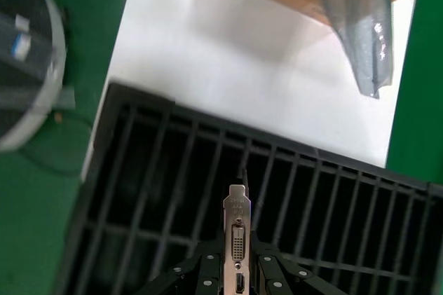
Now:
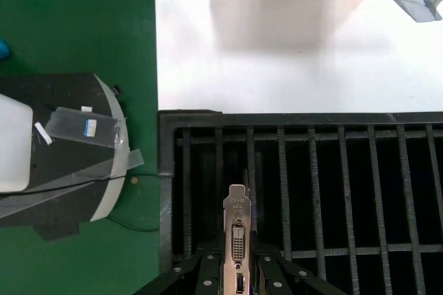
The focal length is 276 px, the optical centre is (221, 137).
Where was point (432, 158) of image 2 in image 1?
[333, 192]
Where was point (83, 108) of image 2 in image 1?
[17, 18]
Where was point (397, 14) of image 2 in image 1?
hidden
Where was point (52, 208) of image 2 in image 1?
out of view
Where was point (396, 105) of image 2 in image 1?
[324, 135]
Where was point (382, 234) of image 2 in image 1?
[275, 244]
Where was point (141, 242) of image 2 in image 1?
[48, 182]
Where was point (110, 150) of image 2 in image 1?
[38, 77]
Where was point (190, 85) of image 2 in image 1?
[150, 53]
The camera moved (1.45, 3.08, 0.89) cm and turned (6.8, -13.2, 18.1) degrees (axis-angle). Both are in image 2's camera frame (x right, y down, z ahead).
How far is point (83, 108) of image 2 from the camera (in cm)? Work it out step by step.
Match in image 1: (17, 18)
Lens distortion: small
Corrected for the turn = (17, 18) rotated by (-6.8, 13.2, -18.1) degrees = (89, 116)
Disparity in y = 116 - 108 = 8 px, too small to triangulate
Estimated depth: about 91.5 cm
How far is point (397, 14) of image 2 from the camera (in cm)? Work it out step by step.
Match in image 1: hidden, so can't triangulate
Estimated depth: about 52.0 cm
